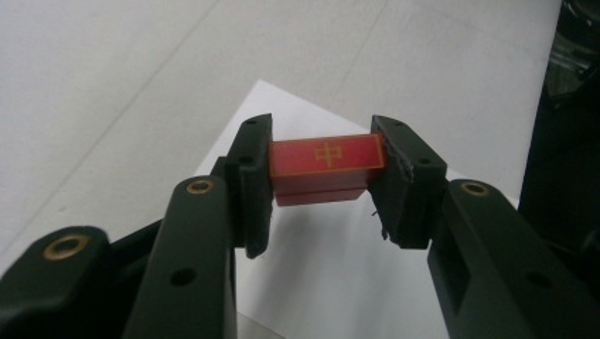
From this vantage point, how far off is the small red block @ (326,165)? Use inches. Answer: 3.0
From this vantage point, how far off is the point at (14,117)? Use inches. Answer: 5.9
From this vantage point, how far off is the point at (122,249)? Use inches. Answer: 2.6
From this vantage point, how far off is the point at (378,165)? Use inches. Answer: 3.1
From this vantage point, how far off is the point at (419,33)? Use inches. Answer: 7.5
